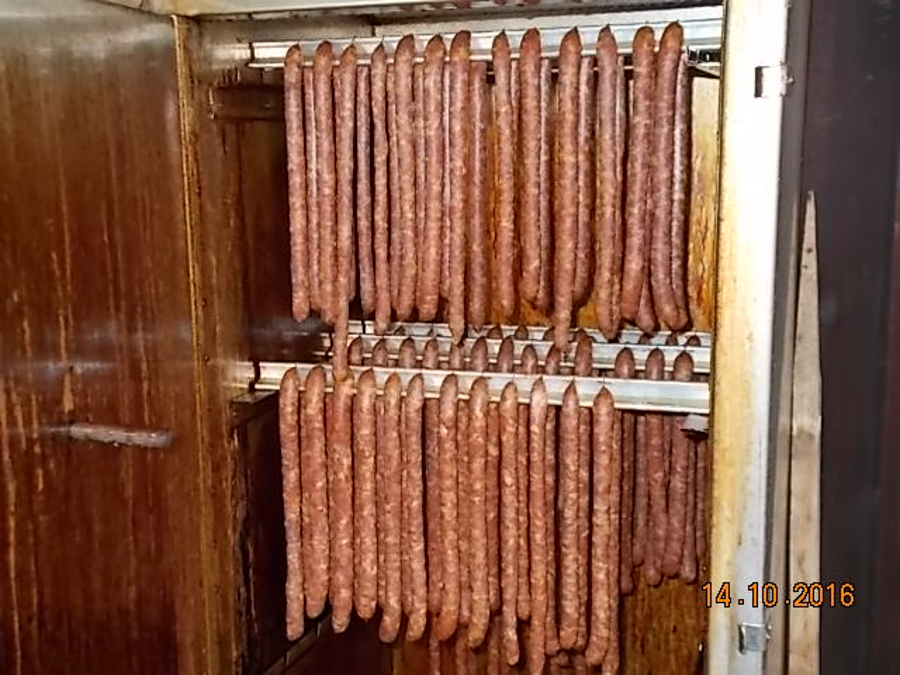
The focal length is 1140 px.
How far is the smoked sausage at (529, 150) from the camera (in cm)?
148.6
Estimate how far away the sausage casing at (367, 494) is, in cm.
164.6
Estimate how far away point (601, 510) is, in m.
1.52
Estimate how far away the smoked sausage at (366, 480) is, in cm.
164.6
